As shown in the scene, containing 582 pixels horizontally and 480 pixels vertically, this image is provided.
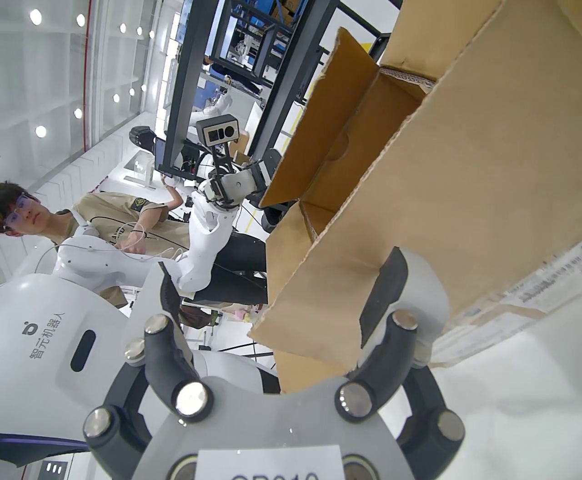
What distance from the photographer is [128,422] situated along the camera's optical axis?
61mm

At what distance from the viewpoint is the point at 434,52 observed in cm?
19.6

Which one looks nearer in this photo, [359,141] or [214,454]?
[214,454]

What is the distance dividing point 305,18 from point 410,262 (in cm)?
103.3

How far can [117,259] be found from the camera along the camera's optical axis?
1.757ft

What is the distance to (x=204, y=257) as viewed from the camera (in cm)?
62.8

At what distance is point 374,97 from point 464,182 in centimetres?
28.2

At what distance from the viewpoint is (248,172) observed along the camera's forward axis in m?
0.369

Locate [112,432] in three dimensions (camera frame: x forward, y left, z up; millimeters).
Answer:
(55, 48, -53)

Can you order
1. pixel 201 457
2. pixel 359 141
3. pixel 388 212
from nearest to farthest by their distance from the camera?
pixel 201 457 → pixel 388 212 → pixel 359 141

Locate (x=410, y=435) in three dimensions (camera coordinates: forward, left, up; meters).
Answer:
(0.062, -0.037, -0.059)

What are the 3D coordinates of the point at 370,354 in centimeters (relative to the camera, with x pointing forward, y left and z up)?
(6.9, -2.6, -3.7)

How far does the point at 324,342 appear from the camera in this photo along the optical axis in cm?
18.0

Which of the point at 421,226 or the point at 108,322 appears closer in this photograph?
the point at 421,226

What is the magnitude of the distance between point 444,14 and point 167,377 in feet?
1.092

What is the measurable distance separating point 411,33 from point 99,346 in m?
0.642

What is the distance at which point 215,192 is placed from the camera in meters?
0.351

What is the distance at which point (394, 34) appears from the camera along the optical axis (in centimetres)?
25.3

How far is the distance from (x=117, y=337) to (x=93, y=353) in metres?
0.051

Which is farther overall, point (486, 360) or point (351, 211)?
point (486, 360)

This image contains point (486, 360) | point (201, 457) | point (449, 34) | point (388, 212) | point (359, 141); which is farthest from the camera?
point (359, 141)

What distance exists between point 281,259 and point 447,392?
0.295 meters

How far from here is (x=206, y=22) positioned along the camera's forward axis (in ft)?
2.015
